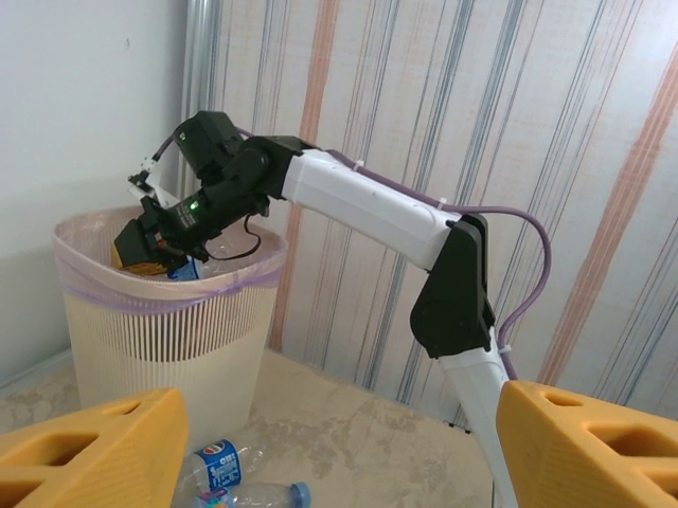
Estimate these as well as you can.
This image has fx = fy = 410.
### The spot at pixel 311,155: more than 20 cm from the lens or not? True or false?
true

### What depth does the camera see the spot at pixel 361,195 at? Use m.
0.407 m or so.

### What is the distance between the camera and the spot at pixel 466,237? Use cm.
Somewhere near 36.8 cm.

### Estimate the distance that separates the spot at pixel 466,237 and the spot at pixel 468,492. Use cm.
Estimated: 44.6 cm.

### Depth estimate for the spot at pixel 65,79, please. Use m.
The spot at pixel 65,79 sits about 0.645 m away.

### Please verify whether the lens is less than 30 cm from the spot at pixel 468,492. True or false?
false

